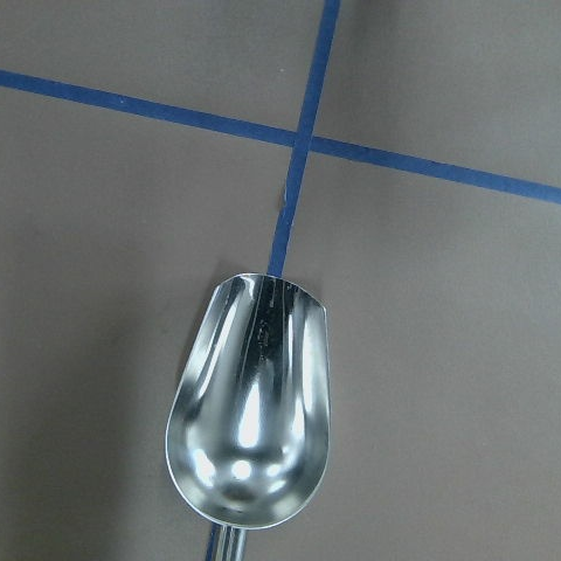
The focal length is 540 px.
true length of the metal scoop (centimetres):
15
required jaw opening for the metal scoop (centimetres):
10
